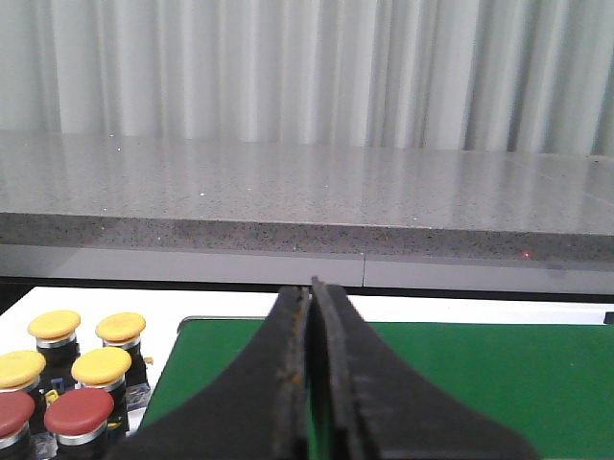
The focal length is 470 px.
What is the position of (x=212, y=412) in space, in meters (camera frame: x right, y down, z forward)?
(-0.012, 0.027, 0.062)

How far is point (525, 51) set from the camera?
1.06 m

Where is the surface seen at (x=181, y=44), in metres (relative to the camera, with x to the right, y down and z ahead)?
(-0.270, -0.357, 1.022)

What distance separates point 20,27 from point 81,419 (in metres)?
1.00

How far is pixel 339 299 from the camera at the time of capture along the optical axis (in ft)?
0.34

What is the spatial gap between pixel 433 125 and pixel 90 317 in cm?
85.2

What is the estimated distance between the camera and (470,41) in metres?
1.03

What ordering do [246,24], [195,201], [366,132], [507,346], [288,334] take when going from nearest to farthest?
1. [288,334]
2. [507,346]
3. [195,201]
4. [246,24]
5. [366,132]

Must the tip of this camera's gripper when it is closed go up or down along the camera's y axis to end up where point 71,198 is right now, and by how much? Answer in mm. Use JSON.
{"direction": "up", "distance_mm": 49}

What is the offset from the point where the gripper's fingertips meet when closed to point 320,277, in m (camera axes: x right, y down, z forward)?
(0.017, 0.053, 0.489)

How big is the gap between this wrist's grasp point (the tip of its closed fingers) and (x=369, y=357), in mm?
40

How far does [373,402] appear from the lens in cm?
6.4

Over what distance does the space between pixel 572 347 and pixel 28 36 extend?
113.0 cm

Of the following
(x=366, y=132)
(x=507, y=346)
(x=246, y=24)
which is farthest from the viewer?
(x=366, y=132)

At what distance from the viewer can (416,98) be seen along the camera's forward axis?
42.25 inches

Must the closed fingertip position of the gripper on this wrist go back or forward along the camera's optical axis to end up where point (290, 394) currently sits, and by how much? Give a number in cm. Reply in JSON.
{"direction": "back", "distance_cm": 4.9}

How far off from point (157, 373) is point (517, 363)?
1.024ft

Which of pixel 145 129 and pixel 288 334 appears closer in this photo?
pixel 288 334

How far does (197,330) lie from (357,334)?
32.6 centimetres

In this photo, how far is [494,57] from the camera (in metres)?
1.07

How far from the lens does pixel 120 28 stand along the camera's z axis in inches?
39.69

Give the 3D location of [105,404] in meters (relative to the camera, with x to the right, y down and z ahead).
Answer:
(-0.124, 0.119, 0.292)

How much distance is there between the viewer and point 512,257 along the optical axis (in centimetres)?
60.0

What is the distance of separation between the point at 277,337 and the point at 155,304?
0.52 meters

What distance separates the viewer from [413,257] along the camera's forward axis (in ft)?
1.96

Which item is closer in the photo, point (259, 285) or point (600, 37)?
point (259, 285)

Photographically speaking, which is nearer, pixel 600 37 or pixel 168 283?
pixel 168 283
